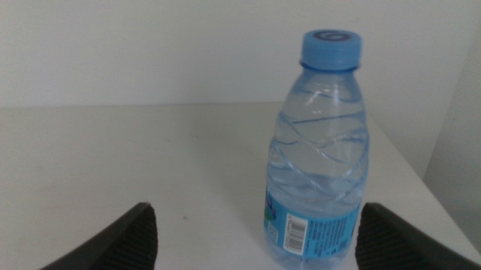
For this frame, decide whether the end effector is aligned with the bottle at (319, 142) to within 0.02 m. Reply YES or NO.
NO.
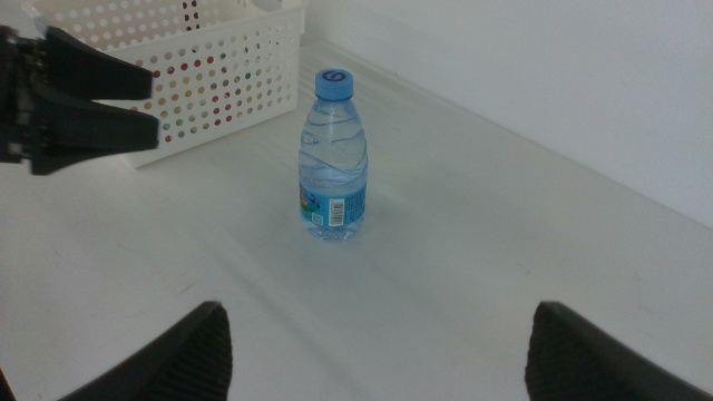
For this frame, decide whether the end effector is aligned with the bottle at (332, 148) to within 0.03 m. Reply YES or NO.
NO.
